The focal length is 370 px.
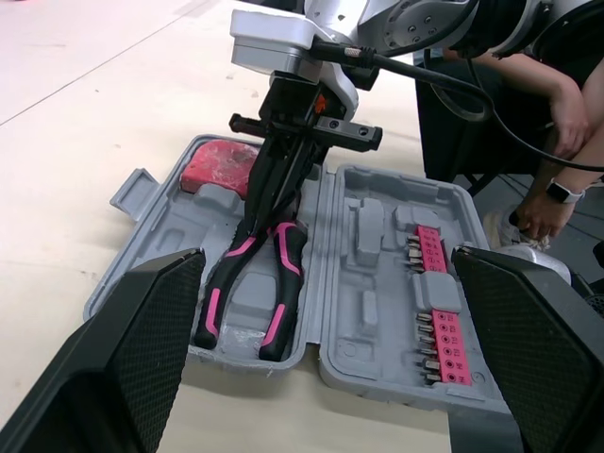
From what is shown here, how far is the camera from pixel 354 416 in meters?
0.193

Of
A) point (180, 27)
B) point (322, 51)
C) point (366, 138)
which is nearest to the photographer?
point (322, 51)

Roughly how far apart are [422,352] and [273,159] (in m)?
0.150

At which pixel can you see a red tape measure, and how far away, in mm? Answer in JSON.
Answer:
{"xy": [218, 162], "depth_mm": 298}

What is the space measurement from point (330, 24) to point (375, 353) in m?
0.213

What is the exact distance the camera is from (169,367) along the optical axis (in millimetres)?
77

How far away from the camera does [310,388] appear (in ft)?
0.661

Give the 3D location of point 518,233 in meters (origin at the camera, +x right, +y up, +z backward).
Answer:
(0.573, -0.011, -0.959)

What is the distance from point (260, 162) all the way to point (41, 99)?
28.6 centimetres

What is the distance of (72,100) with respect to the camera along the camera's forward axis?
38.1 cm

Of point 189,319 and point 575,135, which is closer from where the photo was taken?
point 189,319

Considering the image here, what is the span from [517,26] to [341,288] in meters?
0.242

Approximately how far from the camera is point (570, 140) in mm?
811

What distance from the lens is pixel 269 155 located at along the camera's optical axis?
0.798 ft

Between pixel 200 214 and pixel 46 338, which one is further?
pixel 200 214

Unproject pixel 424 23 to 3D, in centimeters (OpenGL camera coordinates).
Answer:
(8.8, 14.7, -25.9)

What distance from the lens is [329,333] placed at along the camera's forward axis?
206 millimetres

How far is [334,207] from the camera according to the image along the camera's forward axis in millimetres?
285
